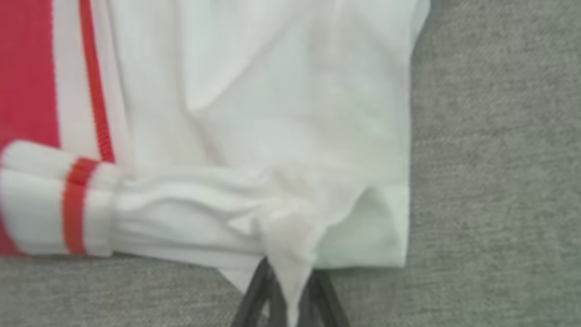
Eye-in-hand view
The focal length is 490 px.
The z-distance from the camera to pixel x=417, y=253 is ten centimetres.
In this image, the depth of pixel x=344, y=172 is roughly ten centimetres.
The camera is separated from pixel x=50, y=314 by ten centimetres.
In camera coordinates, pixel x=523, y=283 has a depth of nine centimetres.
